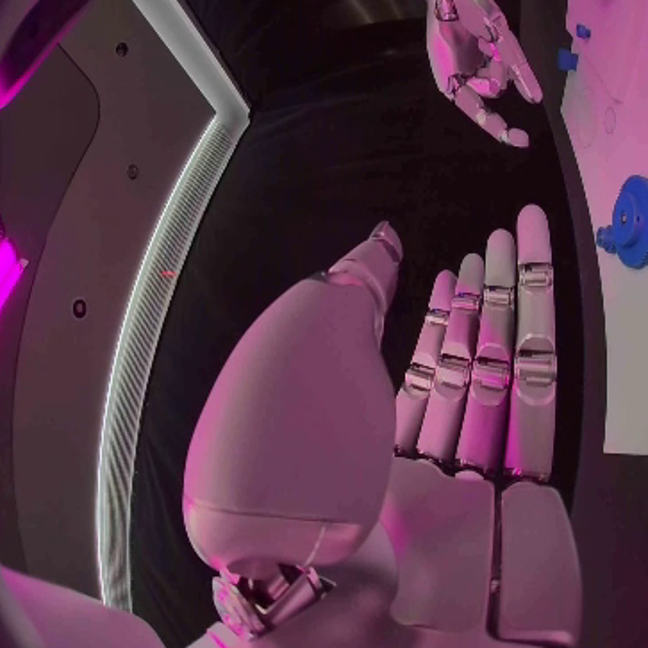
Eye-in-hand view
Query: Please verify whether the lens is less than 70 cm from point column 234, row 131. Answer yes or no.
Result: no
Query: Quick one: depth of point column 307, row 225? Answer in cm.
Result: 84.6 cm
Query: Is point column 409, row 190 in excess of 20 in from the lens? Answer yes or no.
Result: yes
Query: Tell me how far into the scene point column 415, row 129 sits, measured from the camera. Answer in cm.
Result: 70.6 cm
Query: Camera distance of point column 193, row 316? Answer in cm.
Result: 109.2 cm
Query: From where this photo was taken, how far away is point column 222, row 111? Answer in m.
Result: 1.258 m
